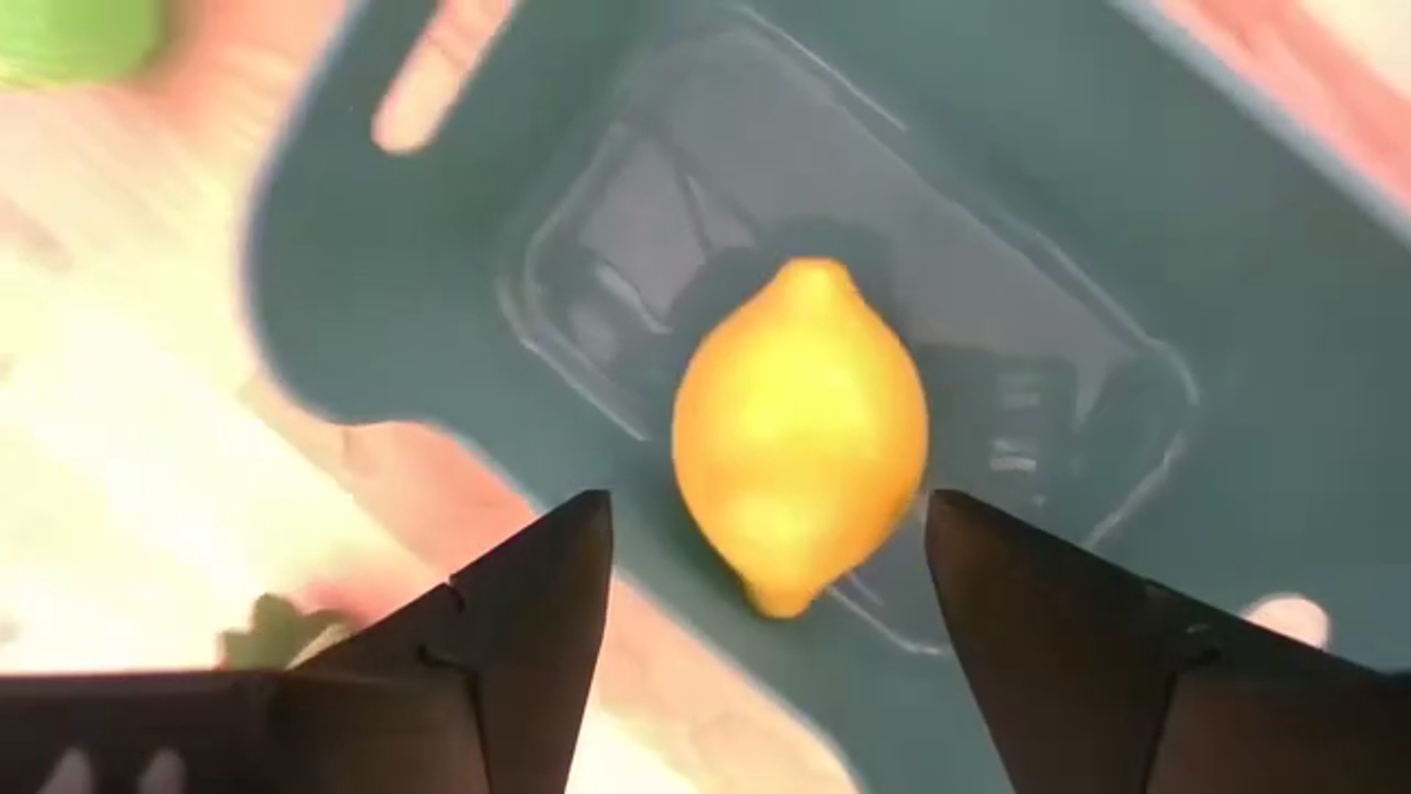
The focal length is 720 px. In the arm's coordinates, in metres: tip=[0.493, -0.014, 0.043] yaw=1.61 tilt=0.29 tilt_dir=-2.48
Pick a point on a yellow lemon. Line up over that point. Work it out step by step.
Yellow lemon: at (801, 437)
Spot straight below the gripper: (781, 514)
Gap right in the image ≈ 0.003 m
Gap up in the image ≈ 0.012 m
Image right, in the arm's axes = (cos(yaw), sin(yaw)) = (cos(1.61), sin(1.61)) = (-0.039, 0.999)
Image up, in the arm's axes = (-sin(yaw), cos(yaw)) = (-0.999, -0.039)
Move = gap right × image right + gap up × image up = 0.003 × (-0.039, 0.999) + 0.012 × (-0.999, -0.039) = (-0.012, 0.003) m
New position = tip + move = (0.493, -0.014) + (-0.012, 0.003) = (0.481, -0.011) m
Length of the move = √((-0.012)² + 0.003²) = 0.012 m
Lined up already (within 0.02 m)? 0.012 < 0.02, so yes
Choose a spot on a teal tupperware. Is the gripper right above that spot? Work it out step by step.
Teal tupperware: at (1129, 263)
Spot straight below the gripper: (781, 514)
Gap right in the image ≈ 0.063 m
Gap up in the image ≈ 0.042 m
Image right, in the arm's axes = (cos(yaw), sin(yaw)) = (cos(1.61), sin(1.61)) = (-0.039, 0.999)
Image up, in the arm's axes = (-sin(yaw), cos(yaw)) = (-0.999, -0.039)
Move = gap right × image right + gap up × image up = 0.063 × (-0.039, 0.999) + 0.042 × (-0.999, -0.039) = (-0.044, 0.061) m
New position = tip + move = (0.493, -0.014) + (-0.044, 0.061) = (0.449, 0.047) m
Length of the move = √((-0.044)² + 0.061²) = 0.075 m
Lined up (within 0.02 m)? 0.075 ≥ 0.02, so no
